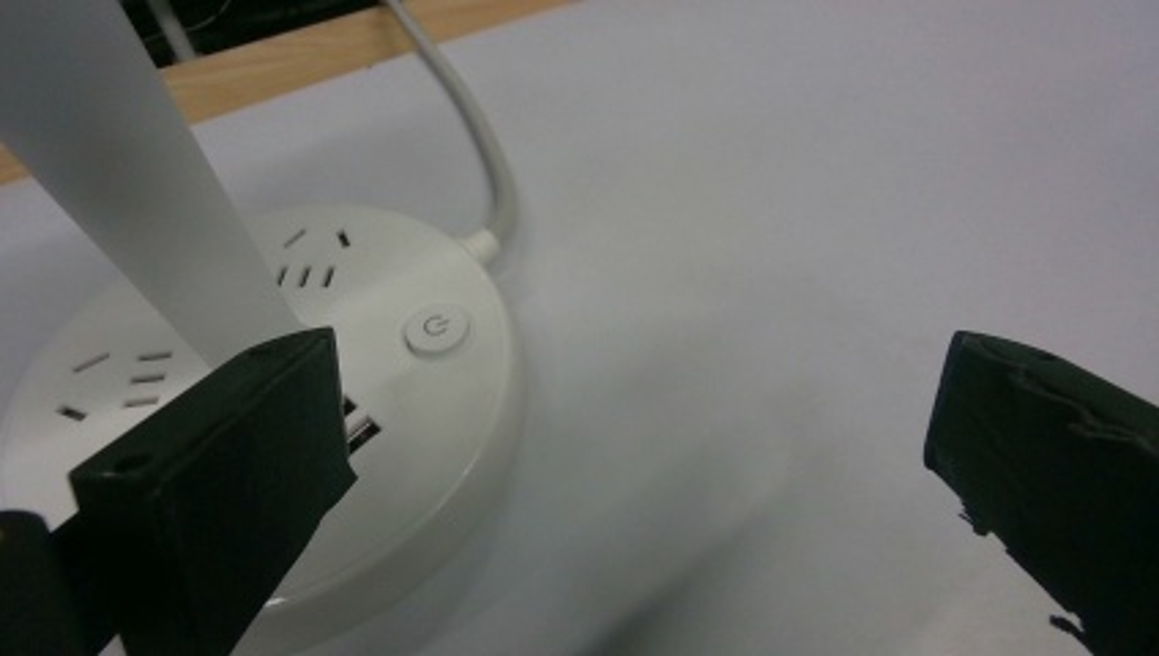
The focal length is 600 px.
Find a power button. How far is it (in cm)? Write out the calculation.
Position in the image: (441, 321)
Endpoints: (405, 329), (468, 329)
Size in the image = 468 − 405 = 63 px
Actual size ≈ 1.5 cm
Distance from the camera = focal length × actual size / size in the image = 600 × 1.5 / 63 = 14.3 cm
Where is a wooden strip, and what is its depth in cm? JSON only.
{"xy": [244, 75], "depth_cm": 30.8}
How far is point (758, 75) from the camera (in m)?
0.28
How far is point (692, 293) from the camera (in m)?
0.20
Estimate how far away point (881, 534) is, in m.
0.15
